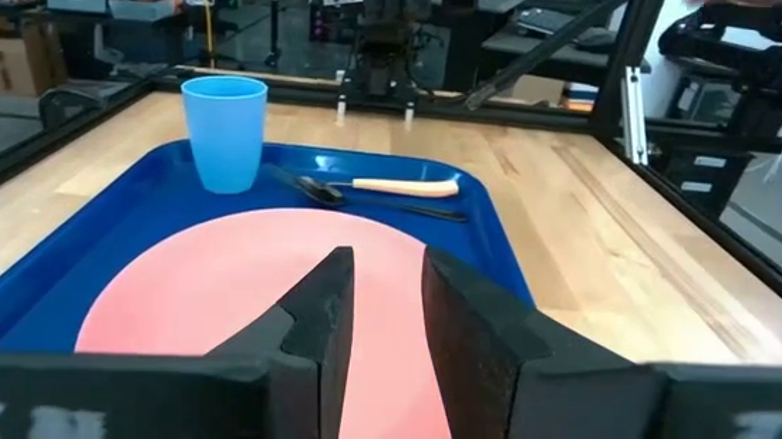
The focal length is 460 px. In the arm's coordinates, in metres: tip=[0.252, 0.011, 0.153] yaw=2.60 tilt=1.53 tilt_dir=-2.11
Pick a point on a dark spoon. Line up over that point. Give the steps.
Dark spoon: pixel (316, 189)
Going straight down, the gripper lands: below the image
Offset right in the image ≈ -0.029 m
Offset up in the image ≈ 0.339 m
Image right, in the arm's axes = (cos(yaw), sin(yaw)) = (cos(2.60), sin(2.60)) = (-0.857, 0.516)
Image up, in the arm's axes = (-sin(yaw), cos(yaw)) = (-0.516, -0.857)
Move = offset right · image right + offset up · image up = -0.029 · (-0.857, 0.516) + 0.339 · (-0.516, -0.857) = (-0.150, -0.305) m
New position = tip + move = (0.252, 0.011) + (-0.150, -0.305) = (0.102, -0.294) m
Length of the move = √((-0.150)² + (-0.305)²) = 0.340 m
Lined up before the move (within 0.02 m)? 0.340 ≥ 0.02, so no
